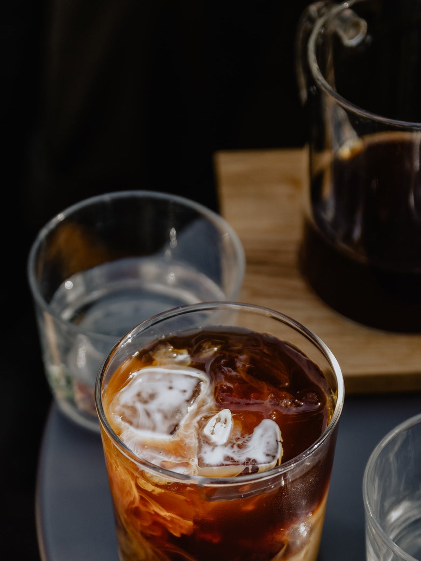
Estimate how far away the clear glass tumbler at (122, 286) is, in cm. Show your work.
Edge pixels: (54, 398), (232, 228)
True size: about 11.3 cm
Apparent size = sqrt((232 - 54)^2 + (398 - 228)^2) = 246 px
Focal length: about 1860 px
Depth = focal length * true size / apparent size = 1860 * 11.3 / 246 = 85.4 cm
